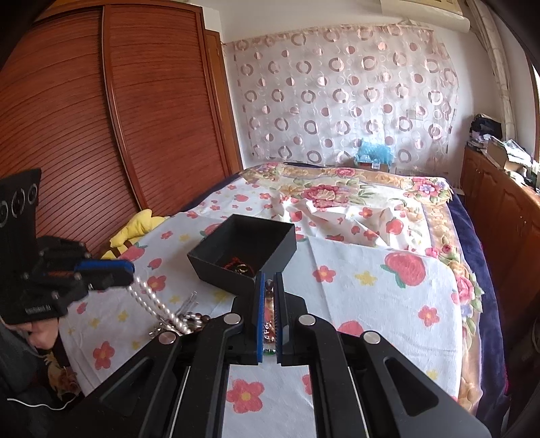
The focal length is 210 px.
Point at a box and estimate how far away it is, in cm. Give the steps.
Position in the image: (263, 244)
Edge pixels: (209, 283), (281, 222)
Span in pixels = sqrt((281 - 209)**2 + (283 - 222)**2) = 94 px
Actual span ~ 15.3 cm
Distance from the camera = focal length * actual span / span in pixels = 210 * 15.3 / 94 = 34.2 cm
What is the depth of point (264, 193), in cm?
119.0
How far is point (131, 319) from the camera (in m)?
0.268
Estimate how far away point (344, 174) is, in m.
1.274
